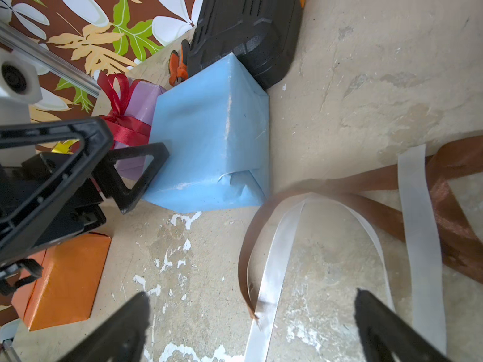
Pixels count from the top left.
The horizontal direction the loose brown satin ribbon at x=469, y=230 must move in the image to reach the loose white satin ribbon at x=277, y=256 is left.
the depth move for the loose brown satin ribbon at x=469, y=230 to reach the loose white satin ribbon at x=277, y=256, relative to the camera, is farther
